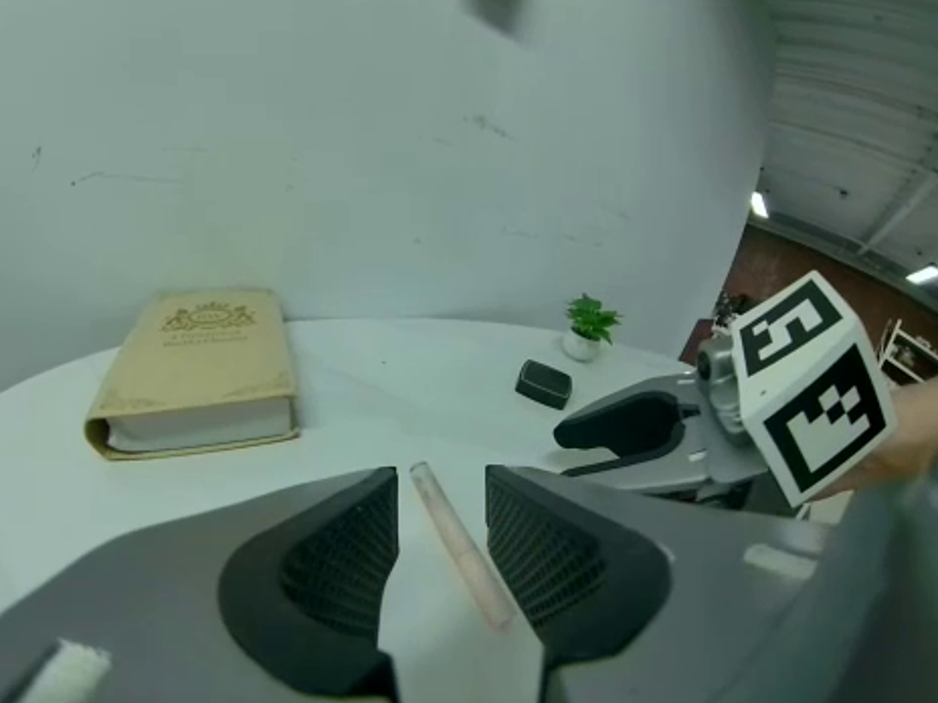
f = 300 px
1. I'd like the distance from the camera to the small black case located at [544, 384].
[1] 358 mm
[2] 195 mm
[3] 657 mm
[1]
